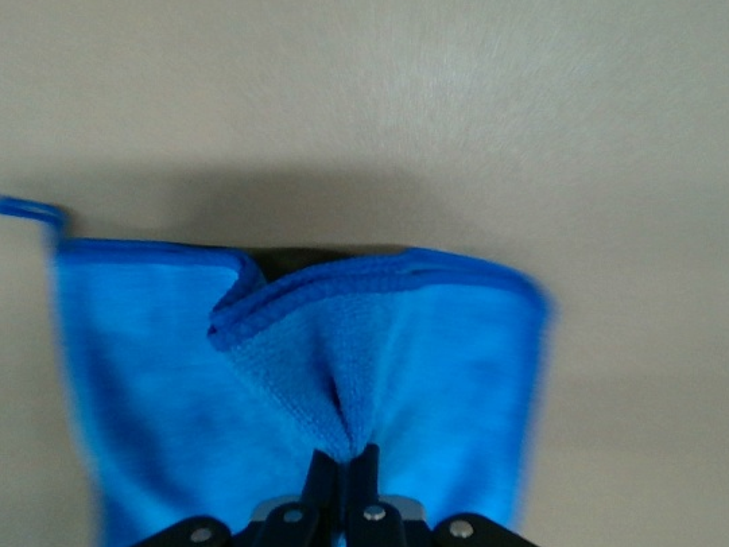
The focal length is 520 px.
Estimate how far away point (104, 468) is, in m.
0.206
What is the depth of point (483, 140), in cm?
19.0
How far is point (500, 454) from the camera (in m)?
0.209
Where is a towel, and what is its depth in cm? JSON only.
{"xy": [210, 371], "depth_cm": 19.8}
